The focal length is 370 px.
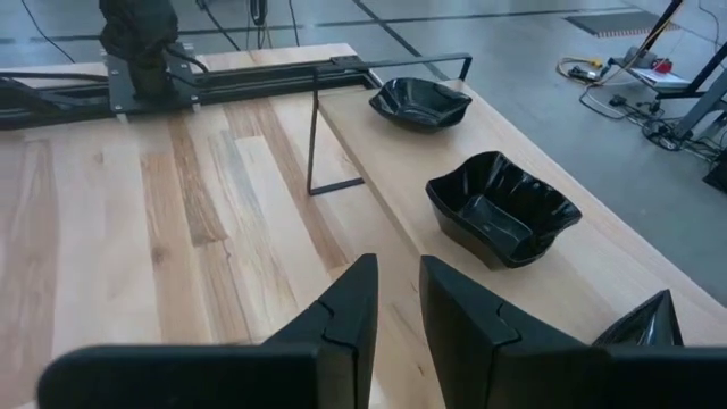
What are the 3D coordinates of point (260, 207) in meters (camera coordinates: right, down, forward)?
(-0.133, 0.002, 0.479)

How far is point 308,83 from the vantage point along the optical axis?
682 mm

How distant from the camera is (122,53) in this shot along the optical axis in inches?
20.14

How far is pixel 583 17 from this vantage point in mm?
3545

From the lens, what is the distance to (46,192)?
44.6 cm

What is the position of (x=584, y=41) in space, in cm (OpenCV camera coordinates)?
(190.3, -141.5, 316.7)

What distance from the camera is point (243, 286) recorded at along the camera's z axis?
40.0cm

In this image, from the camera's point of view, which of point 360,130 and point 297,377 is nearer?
point 297,377

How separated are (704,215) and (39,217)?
2454 mm

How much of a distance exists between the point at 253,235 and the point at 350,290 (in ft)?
1.277

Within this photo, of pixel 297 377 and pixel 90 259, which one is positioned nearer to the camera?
pixel 297 377

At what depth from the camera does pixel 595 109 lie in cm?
236.1

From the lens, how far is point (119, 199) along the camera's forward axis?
1.491 feet

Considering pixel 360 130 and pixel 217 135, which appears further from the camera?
pixel 217 135

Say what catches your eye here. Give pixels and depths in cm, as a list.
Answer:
- round plate (420, 103): 38.4 cm
- shelf (454, 252): 28.4 cm

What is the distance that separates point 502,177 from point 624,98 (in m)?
2.857

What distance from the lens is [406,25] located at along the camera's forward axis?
284.4 centimetres

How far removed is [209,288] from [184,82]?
0.371 meters
